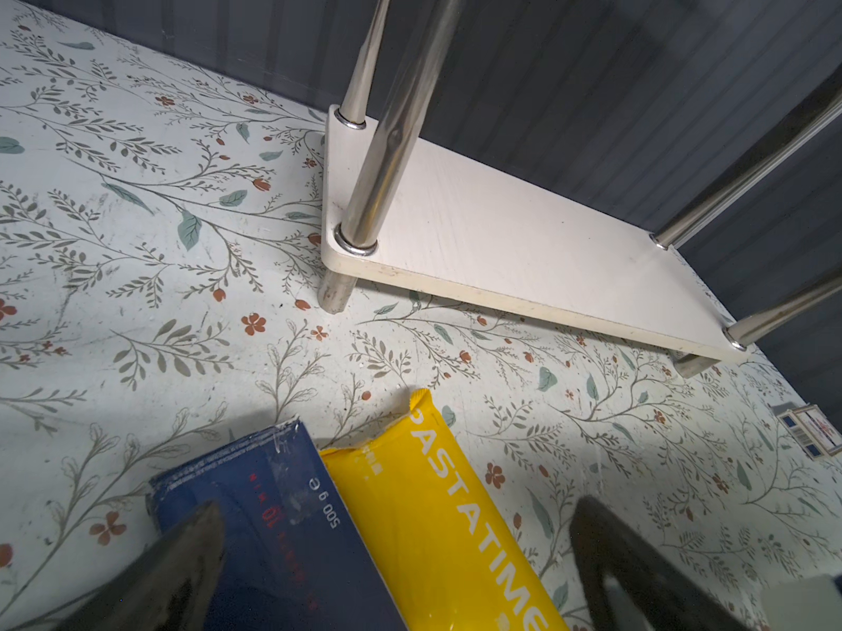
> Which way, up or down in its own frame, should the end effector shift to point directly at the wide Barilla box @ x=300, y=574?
down
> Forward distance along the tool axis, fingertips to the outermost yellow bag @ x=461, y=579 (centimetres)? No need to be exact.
4 centimetres
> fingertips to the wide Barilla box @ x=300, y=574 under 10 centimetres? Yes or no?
yes
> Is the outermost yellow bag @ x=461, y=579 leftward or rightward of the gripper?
right
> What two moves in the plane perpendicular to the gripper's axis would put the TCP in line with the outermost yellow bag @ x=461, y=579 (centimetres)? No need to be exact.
right 3 centimetres, down 11 centimetres
